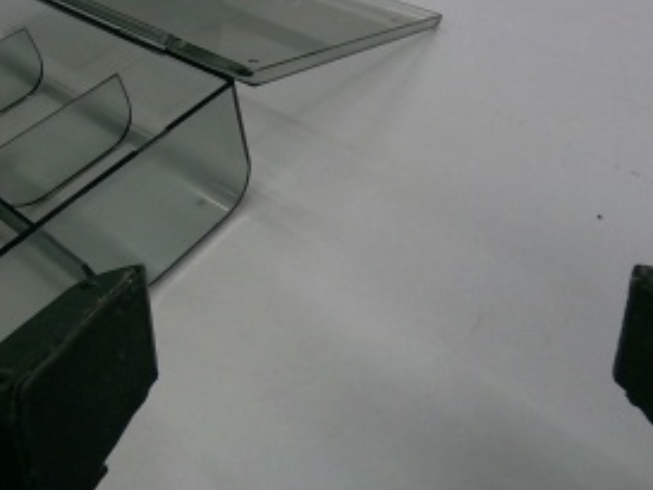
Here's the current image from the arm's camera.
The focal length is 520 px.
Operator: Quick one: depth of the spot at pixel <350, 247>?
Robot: 16.1 cm
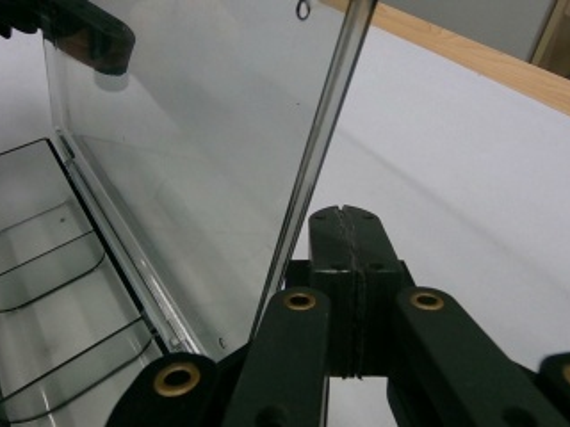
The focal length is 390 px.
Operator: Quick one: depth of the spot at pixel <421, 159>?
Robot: 25.3 cm
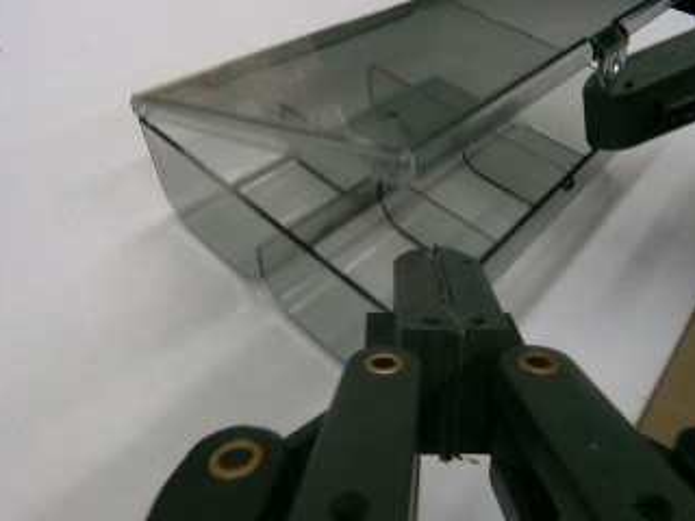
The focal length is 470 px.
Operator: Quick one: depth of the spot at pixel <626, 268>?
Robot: 19.1 cm
